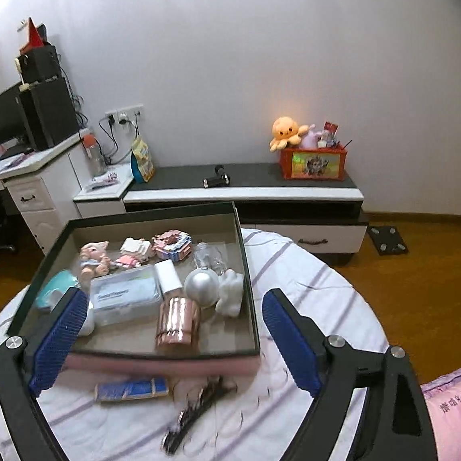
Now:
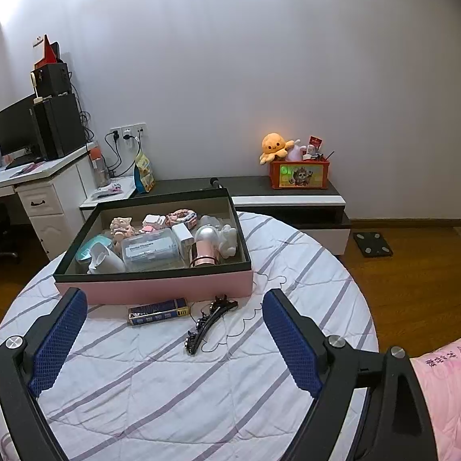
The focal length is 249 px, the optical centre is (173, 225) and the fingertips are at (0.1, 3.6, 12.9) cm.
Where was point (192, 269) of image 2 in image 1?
[173, 350]
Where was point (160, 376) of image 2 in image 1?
out of view
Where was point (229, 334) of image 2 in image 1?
[220, 431]
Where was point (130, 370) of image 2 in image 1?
out of view
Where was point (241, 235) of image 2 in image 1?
[247, 281]
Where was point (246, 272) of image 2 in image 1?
[250, 358]
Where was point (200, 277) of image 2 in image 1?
[184, 362]
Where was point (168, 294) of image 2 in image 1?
[144, 372]
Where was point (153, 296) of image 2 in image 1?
[125, 371]
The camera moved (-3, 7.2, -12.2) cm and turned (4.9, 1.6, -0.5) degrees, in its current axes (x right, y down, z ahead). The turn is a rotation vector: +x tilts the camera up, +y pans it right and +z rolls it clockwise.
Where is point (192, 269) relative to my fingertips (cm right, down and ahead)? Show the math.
Match in image 1: (173, 350)
Lens distortion: too large to triangulate
Depth by eye ≈ 30.2 cm
Right of the camera = (x - centre x) · depth / focal length = (192 - 173) · 30.2 / 249 = 2.3 cm
Down from the camera = (y - centre y) · depth / focal length = (269 - 225) · 30.2 / 249 = 5.3 cm
Offset = (right, down, depth) - fingertips = (2.3, 5.3, 30.2) - (0.1, 3.6, 12.9) = (2.2, 1.7, 17.3) cm
Would closing now pinch that exact spot? no
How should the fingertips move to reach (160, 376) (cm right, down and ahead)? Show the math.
Match in image 1: out of view, so can't triangulate
Depth by eye ≈ 23.7 cm
Right of the camera ≈ -1.4 cm
Down from the camera ≈ 16.6 cm
Offset = (right, down, depth) - fingertips = (-1.4, 16.6, 23.7) - (0.1, 3.6, 12.9) = (-1.5, 13.0, 10.8) cm
Would closing now pinch that exact spot? no
